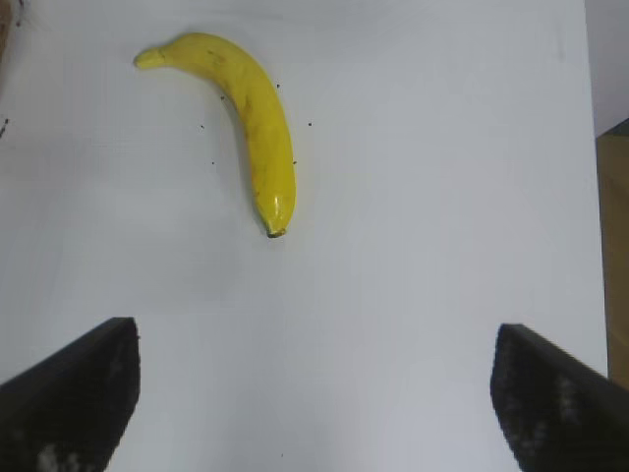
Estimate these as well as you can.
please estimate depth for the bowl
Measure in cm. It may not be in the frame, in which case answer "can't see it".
can't see it
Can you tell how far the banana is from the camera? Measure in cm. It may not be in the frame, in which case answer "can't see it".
33.0 centimetres from the camera.
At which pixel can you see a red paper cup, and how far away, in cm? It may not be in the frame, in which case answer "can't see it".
can't see it
